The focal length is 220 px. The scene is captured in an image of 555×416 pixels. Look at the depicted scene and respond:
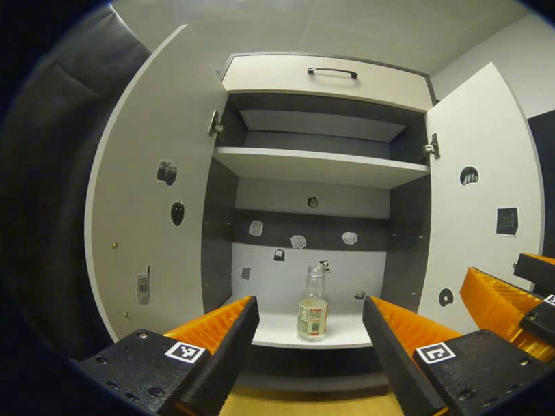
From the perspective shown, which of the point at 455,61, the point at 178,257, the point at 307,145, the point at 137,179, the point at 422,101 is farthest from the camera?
the point at 455,61

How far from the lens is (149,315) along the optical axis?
0.707 ft

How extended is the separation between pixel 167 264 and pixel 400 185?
23.06 inches

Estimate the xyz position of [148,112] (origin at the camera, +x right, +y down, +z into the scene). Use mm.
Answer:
(-155, -121, 199)

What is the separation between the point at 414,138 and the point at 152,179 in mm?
557

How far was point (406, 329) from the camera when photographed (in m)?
0.085

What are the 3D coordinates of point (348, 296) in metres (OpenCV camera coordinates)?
(0.210, 0.312, 0.598)

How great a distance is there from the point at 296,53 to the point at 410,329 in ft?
1.994

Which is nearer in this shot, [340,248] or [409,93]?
[409,93]

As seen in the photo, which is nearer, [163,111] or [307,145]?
[163,111]

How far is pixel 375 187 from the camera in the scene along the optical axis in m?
0.616

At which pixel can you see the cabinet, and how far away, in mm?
(320, 165), 458 mm

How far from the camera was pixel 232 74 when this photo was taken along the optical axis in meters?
0.417

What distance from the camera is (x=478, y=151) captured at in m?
0.219

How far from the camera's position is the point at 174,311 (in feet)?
0.921

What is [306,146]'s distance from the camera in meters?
0.655

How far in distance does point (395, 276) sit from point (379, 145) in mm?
472

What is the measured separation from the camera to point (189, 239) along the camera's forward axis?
34.6cm
